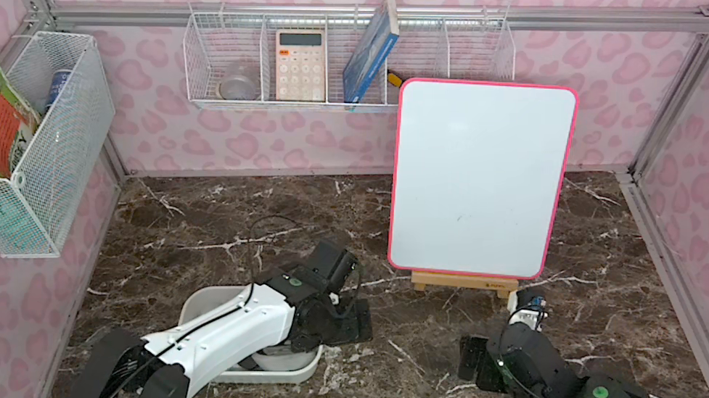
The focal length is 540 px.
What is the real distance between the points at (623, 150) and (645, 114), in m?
0.110
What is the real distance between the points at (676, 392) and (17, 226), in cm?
106.1
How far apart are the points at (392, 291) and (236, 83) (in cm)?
47.9
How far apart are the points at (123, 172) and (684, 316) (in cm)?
120.7
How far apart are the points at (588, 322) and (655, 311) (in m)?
0.132
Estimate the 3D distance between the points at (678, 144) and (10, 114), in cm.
123.7
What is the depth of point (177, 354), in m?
0.501
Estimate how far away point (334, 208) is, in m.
1.170
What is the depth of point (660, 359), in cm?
94.4
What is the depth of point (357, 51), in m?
0.983
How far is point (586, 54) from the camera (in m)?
1.053
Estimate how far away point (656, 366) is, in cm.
93.2
